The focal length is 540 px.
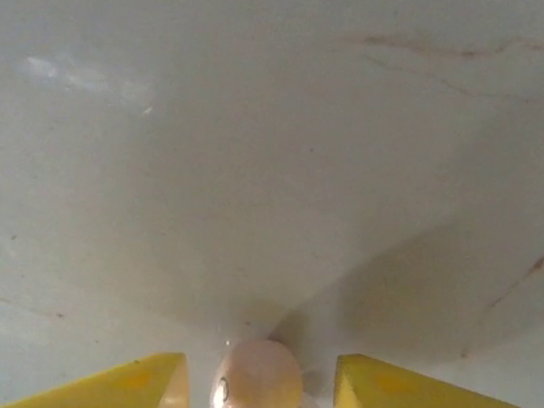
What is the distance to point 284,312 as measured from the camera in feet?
0.316

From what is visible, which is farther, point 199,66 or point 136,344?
point 136,344

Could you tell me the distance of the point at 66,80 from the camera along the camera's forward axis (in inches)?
2.95

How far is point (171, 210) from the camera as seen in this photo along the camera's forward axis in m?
0.086

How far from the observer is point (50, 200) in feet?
0.290

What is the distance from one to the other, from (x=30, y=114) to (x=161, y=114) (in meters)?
0.021

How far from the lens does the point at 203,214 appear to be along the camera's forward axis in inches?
3.38

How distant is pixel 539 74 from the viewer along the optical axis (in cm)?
6.7

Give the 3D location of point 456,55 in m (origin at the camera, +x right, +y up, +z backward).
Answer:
(0.023, 0.018, -0.066)

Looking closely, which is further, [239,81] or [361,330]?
[361,330]

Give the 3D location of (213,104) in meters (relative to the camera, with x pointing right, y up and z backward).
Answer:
(-0.008, 0.014, -0.074)

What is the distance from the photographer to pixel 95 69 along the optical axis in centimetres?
7.3

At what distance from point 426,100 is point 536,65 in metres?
0.013

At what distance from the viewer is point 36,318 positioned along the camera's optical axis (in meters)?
0.107

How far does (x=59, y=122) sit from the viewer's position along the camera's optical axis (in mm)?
79

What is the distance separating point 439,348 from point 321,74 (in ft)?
0.181

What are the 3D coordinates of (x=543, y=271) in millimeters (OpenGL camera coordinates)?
(42, -10, -84)

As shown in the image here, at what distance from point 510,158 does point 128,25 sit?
54 mm

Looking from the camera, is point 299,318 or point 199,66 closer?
point 199,66

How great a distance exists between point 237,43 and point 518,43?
0.034 meters

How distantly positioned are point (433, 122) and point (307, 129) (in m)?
0.017
